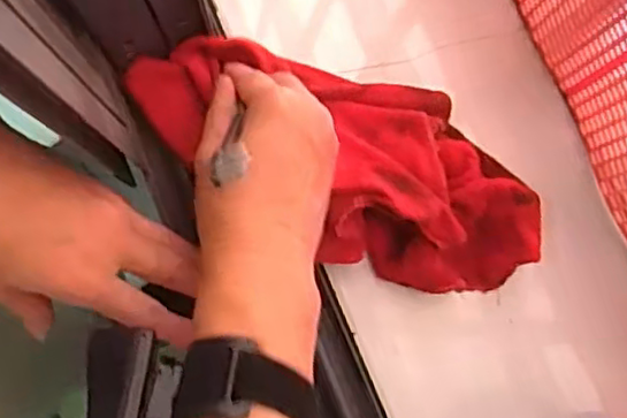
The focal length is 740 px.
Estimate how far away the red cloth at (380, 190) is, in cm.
44.1
